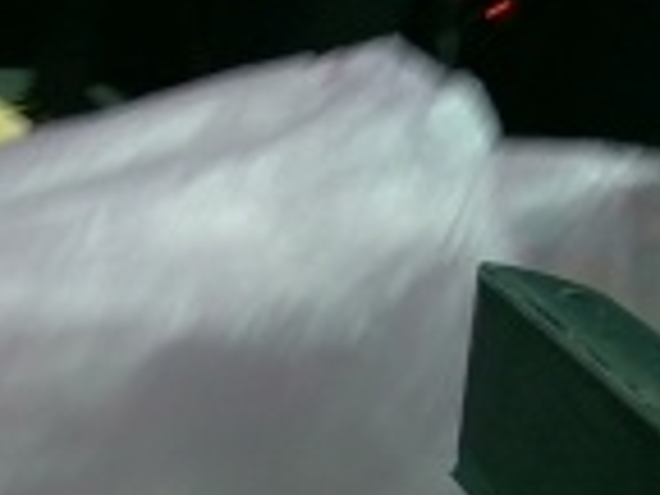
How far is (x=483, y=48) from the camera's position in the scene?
2.141 meters

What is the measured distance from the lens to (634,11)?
176.2 cm

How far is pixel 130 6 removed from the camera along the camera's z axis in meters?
1.613

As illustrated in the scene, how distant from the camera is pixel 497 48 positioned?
2142 millimetres

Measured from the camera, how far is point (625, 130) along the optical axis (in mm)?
1762

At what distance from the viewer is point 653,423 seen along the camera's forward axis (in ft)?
0.260

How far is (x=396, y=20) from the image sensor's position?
5.365 ft
